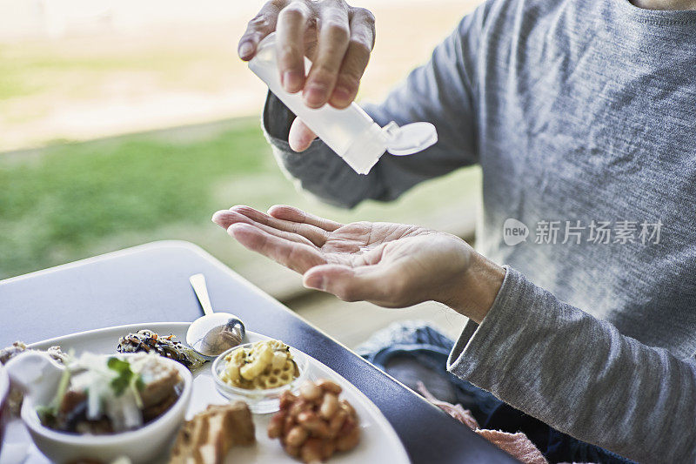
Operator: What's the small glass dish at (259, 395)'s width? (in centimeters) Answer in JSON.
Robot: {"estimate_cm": 6.8}
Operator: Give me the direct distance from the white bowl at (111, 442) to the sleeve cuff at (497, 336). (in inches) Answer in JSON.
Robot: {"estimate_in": 12.7}
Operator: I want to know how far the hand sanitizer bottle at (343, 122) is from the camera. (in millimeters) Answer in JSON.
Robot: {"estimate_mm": 802}
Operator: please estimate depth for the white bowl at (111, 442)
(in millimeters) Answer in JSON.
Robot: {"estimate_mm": 611}
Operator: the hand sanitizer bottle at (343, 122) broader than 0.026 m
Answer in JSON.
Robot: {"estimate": true}
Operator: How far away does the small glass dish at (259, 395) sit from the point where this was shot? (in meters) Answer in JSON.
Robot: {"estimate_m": 0.695}
